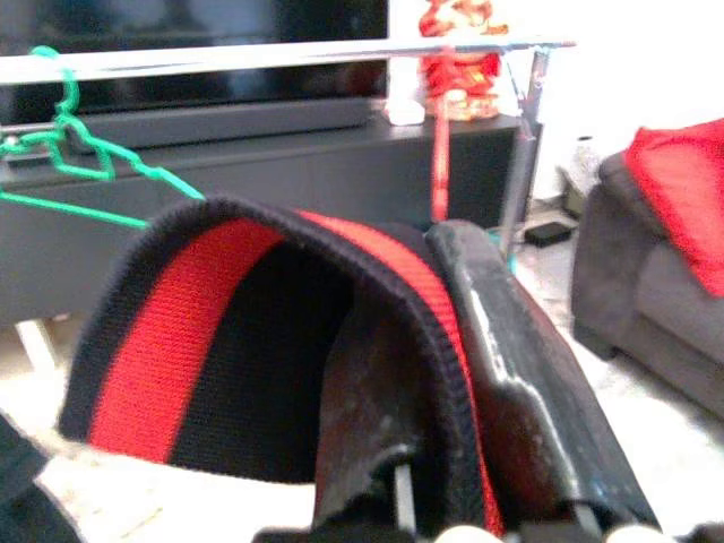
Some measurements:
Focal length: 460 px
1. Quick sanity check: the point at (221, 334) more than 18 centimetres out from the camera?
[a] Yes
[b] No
b
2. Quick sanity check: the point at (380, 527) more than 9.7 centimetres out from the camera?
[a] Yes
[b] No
b
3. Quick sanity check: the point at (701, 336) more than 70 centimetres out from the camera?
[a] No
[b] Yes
b
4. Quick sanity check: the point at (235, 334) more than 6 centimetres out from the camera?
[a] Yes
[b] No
a
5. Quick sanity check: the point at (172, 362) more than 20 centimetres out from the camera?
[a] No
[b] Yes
a
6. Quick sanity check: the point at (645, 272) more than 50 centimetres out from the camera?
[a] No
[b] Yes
b
